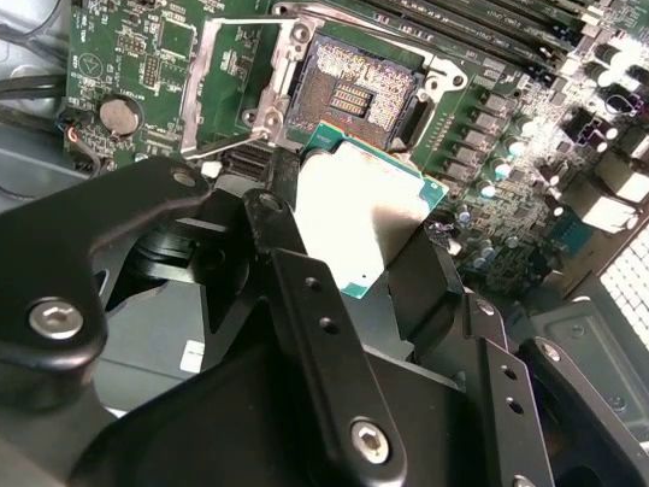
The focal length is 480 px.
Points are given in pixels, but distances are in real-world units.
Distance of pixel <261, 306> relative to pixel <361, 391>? ~2.8 centimetres
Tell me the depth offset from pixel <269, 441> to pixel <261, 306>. ~2.5 centimetres
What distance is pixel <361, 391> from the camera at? ~7.1 centimetres
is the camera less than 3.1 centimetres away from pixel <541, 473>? No
